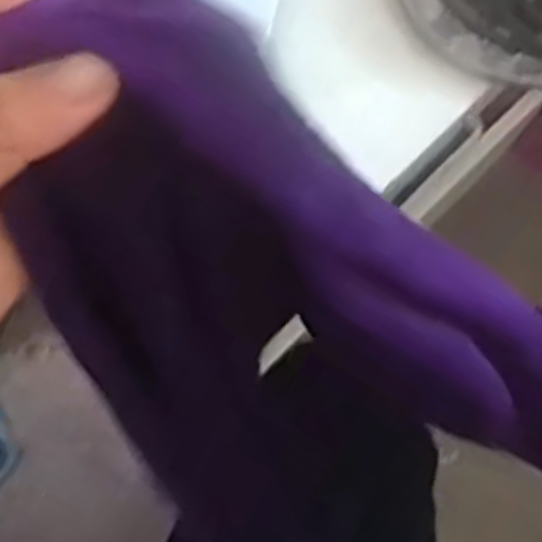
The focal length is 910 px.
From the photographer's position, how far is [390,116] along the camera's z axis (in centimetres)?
49.3

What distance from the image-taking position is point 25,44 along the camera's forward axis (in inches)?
8.33

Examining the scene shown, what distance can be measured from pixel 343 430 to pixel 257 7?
27.8 centimetres

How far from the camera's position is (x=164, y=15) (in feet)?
0.708

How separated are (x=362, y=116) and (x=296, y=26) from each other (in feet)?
0.205

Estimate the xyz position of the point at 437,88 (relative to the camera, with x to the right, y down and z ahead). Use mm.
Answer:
(91, -100, 499)

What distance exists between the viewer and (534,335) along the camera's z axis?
1.205ft

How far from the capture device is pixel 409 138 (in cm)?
48.8

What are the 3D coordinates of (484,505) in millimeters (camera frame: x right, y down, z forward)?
(207, 227, 914)

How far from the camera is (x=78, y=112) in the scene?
21.0 centimetres

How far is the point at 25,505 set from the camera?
0.864 metres

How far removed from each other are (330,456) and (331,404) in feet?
0.107

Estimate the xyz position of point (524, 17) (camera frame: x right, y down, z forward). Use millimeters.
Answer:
(138, -138, 496)

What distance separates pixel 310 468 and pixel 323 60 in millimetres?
265

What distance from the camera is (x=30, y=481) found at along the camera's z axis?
87.1 centimetres

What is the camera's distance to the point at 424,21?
1.652 ft

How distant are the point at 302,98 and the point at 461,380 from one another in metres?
0.188
